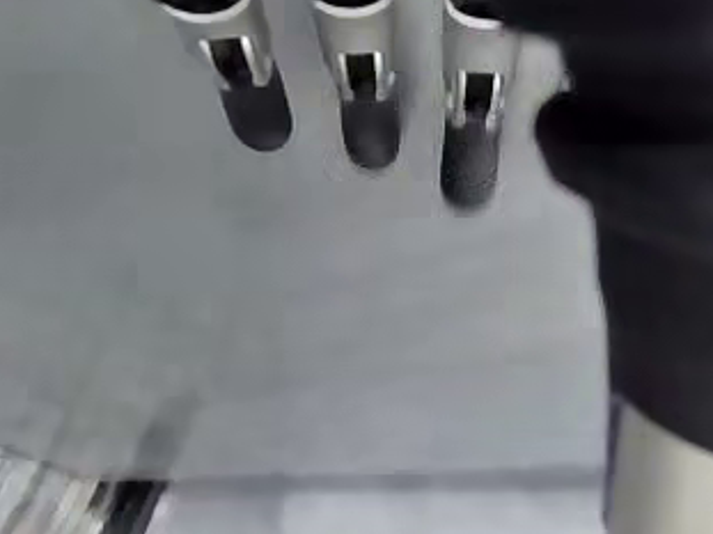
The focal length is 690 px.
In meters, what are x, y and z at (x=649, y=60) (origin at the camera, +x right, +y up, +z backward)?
(0.019, 0.013, -0.042)

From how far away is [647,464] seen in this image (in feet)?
0.20

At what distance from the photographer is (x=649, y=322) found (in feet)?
0.18

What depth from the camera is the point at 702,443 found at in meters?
0.06

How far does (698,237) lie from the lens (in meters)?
0.04

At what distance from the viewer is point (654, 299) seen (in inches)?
2.04

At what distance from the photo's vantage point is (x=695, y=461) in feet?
0.18

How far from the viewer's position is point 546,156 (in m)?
0.06

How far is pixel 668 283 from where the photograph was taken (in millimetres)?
50

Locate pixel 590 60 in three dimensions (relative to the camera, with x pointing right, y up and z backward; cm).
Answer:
(1.6, 1.4, -4.6)

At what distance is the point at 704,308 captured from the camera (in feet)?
0.16
